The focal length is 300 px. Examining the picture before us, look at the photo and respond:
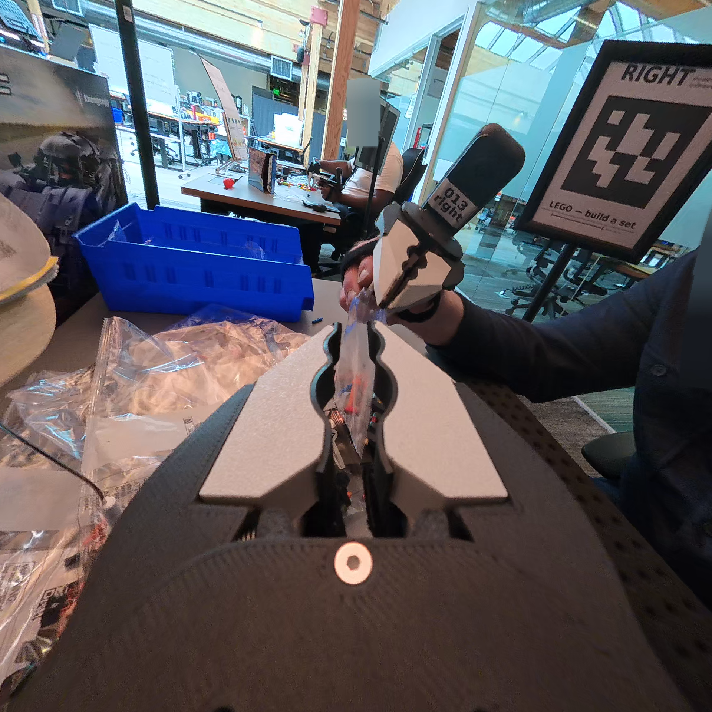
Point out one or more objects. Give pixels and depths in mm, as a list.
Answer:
- blue bin (200,261): 396 mm

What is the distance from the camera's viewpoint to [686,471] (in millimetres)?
313

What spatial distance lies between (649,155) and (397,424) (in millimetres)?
790

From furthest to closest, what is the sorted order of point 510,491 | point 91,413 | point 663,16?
1. point 663,16
2. point 91,413
3. point 510,491

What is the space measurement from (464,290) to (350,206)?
180.7cm

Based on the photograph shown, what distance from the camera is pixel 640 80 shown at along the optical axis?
0.510 metres

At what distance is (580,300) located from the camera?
3.352 meters

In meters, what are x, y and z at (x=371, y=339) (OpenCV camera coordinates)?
(0.006, -0.007, 0.125)

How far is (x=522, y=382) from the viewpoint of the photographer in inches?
17.30

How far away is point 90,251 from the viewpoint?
359 mm

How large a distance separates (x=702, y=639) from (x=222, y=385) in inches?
16.59

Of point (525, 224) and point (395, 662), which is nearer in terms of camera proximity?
point (395, 662)

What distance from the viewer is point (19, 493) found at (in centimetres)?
19.3

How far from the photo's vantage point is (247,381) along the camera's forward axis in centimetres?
29.6

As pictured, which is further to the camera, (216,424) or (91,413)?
(91,413)

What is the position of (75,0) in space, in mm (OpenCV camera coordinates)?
(-4220, -5354, 4500)

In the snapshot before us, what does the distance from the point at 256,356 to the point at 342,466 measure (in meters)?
0.169

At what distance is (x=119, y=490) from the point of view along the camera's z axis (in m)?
0.186
